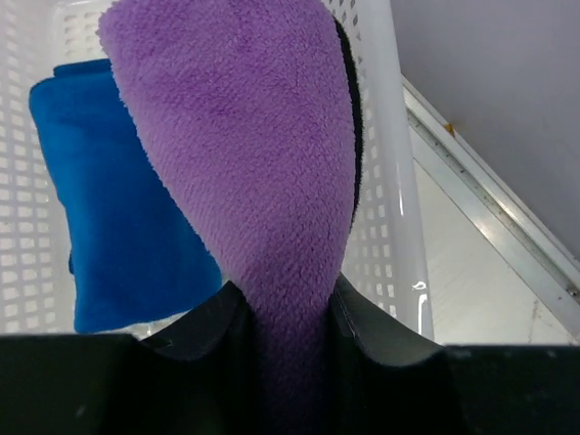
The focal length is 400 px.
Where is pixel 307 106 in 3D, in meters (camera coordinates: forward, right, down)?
(0.103, 0.004, -0.028)

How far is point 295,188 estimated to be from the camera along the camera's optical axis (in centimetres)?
9.8

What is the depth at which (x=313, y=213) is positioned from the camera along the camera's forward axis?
0.328 feet

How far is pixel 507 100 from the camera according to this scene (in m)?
0.265

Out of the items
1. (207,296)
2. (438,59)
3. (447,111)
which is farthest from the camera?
(447,111)

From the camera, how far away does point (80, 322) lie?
8.35 inches

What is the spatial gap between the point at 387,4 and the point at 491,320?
22.7 cm

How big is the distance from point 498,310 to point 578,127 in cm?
13.7

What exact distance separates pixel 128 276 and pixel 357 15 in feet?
0.630

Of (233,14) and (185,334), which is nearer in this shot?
(185,334)

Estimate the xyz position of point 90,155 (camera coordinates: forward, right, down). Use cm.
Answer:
(22.6, -11.2, -3.5)

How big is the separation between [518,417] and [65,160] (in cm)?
24.8

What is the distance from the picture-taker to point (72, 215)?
0.731 feet

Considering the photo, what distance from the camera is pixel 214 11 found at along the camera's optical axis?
0.325ft

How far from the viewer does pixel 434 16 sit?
10.37 inches

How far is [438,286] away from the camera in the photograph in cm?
29.5

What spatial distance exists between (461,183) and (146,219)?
0.750 ft

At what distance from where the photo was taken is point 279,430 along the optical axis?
97 mm

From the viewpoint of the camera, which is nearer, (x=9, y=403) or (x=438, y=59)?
(x=9, y=403)

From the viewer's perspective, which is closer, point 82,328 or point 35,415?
point 35,415

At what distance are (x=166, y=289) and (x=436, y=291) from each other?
0.625 ft

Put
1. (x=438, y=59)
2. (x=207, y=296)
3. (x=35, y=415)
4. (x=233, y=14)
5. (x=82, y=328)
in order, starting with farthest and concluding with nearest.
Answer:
(x=438, y=59) → (x=207, y=296) → (x=82, y=328) → (x=233, y=14) → (x=35, y=415)

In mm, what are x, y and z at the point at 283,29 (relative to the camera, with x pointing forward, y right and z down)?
(103, -2, -48)
